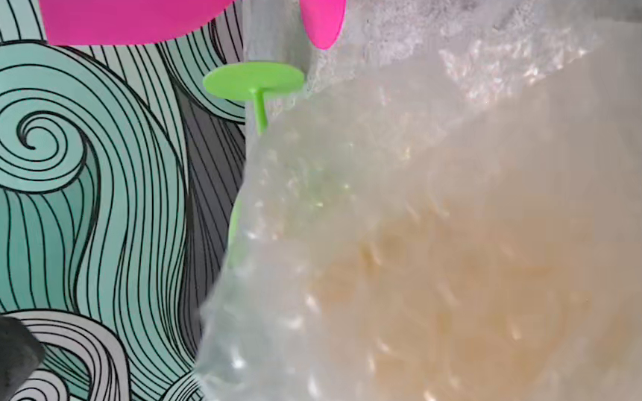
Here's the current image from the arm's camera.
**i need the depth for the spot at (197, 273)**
The range from the camera to the spot at (197, 273) is 69.7 centimetres.

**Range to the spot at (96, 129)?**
From the lens, the spot at (96, 129) is about 60.5 centimetres away.

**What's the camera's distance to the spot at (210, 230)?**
The spot at (210, 230) sits 68.6 centimetres from the camera.

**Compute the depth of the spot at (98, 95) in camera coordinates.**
Along the camera's viewing axis, the spot at (98, 95) is 59.7 centimetres out.

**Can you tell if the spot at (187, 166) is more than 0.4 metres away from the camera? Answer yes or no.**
Yes

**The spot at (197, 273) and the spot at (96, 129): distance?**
distance from the spot at (197, 273) to the spot at (96, 129) is roughly 19.6 centimetres

